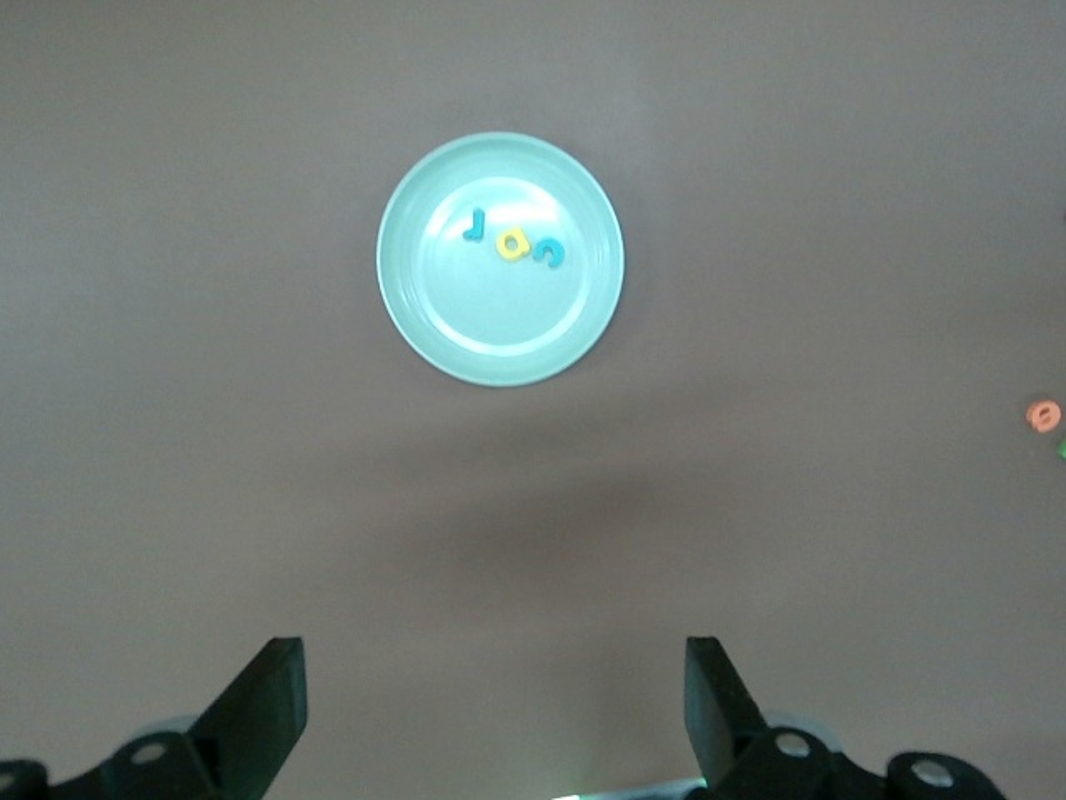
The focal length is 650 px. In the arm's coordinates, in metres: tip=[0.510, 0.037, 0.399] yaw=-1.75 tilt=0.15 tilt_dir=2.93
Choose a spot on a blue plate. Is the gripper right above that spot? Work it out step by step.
Blue plate: pixel (502, 259)
Going straight down, the gripper lands at: (528, 373)
Offset right in the picture ≈ -0.020 m
Offset up in the picture ≈ 0.093 m
Picture right, in the arm's axes = (cos(yaw), sin(yaw)) = (cos(-1.75), sin(-1.75)) = (-0.178, -0.984)
Picture up, in the arm's axes = (-sin(yaw), cos(yaw)) = (0.984, -0.178)
Move = offset right * picture right + offset up * picture up = -0.020 * (-0.178, -0.984) + 0.093 * (0.984, -0.178) = (0.095, 0.003) m
Target = tip + move = (0.510, 0.037) + (0.095, 0.003) = (0.605, 0.040) m
Length of the move = sqrt(0.095^2 + 0.003^2) = 0.095 m
Lined up (within 0.02 m)? 0.095 >= 0.02, so no
